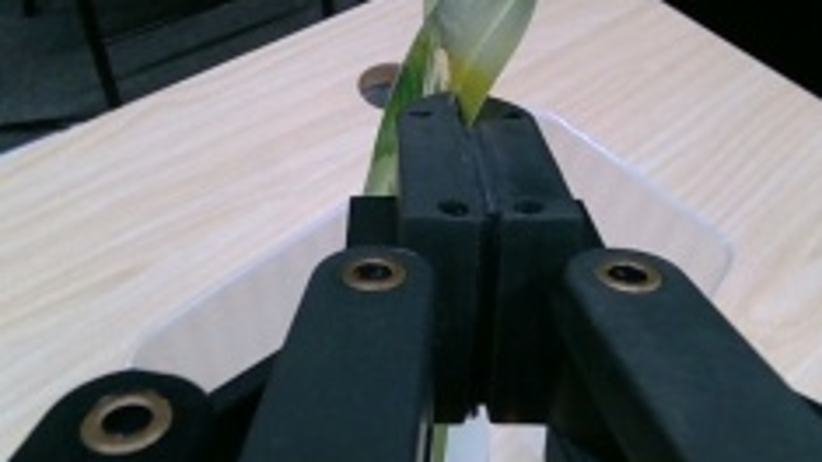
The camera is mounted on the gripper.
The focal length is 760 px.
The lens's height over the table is 34.4 cm.
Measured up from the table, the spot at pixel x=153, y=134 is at 0.0 cm.
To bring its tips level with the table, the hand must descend 26.2 cm.
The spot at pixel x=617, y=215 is 6.8 cm above the table.
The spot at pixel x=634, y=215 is 7.4 cm above the table.
